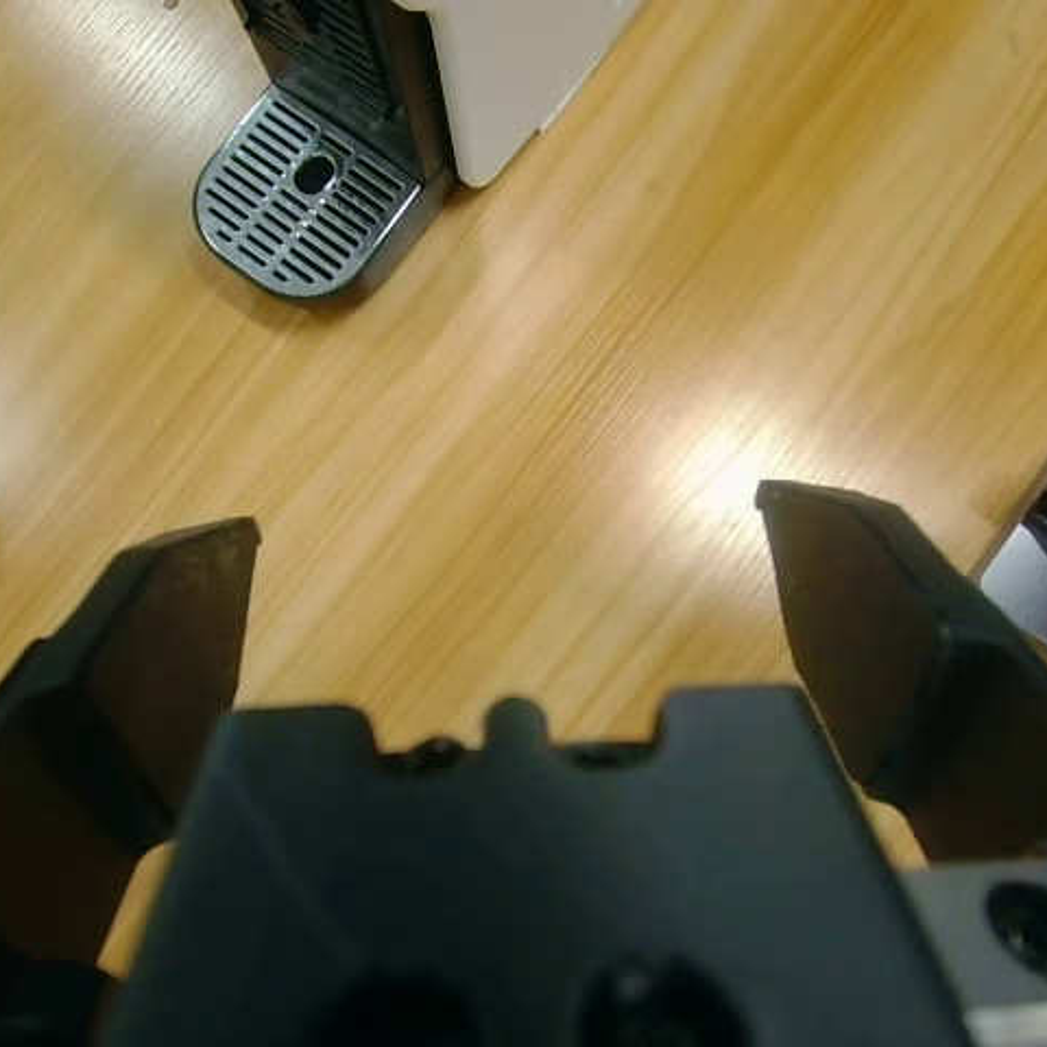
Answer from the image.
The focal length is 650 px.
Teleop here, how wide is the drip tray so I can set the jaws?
9.0 centimeters

